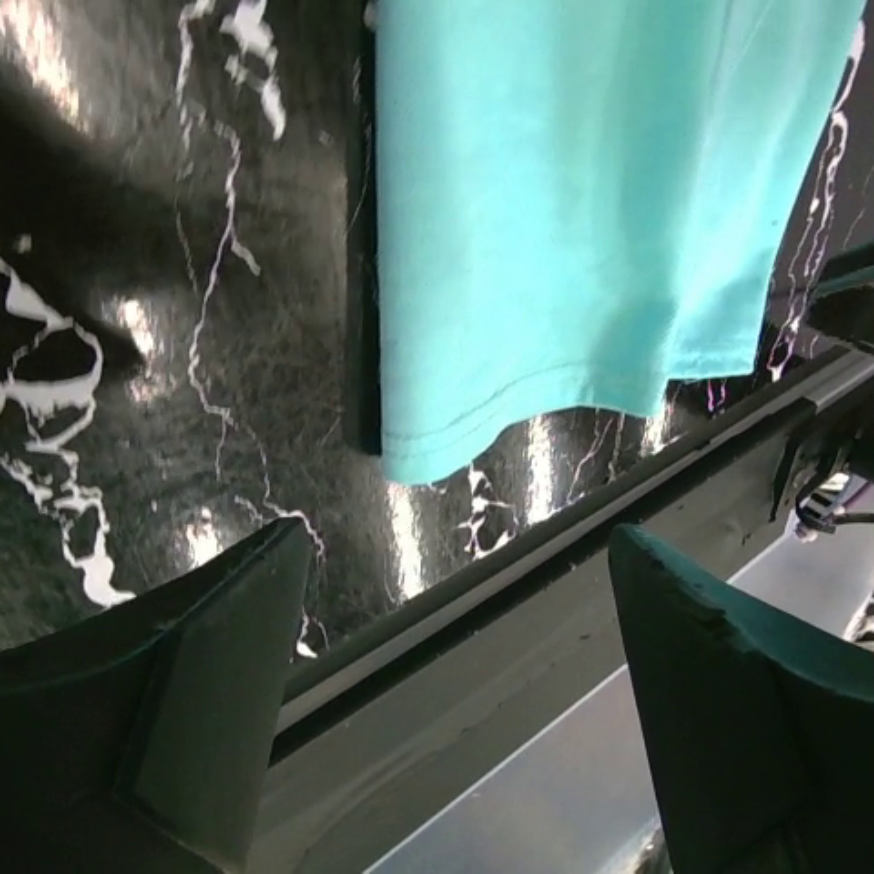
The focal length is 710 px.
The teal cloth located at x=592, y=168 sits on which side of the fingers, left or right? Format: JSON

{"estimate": "right"}

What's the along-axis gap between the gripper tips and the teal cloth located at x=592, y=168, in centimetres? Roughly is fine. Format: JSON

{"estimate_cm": 12}

